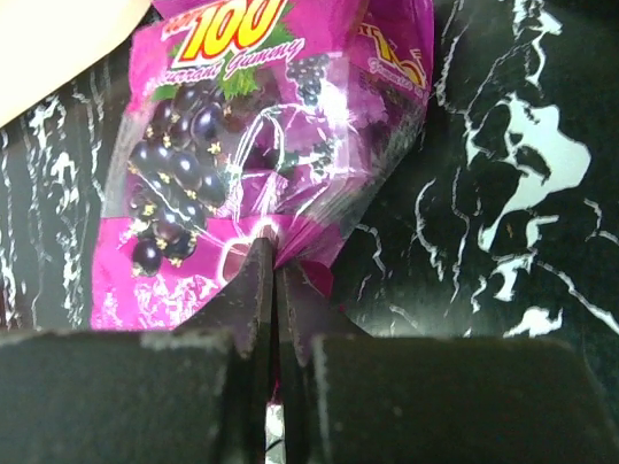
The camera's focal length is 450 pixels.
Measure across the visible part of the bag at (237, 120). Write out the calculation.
Physical size ≈ 11.0 cm
Edge pixels: (130, 103), (408, 148)
Size in the image = sqrt((408 - 130)^2 + (148 - 103)^2) = 282 px
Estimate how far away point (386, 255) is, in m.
0.194
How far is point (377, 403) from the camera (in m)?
0.036
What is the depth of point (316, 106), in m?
0.135
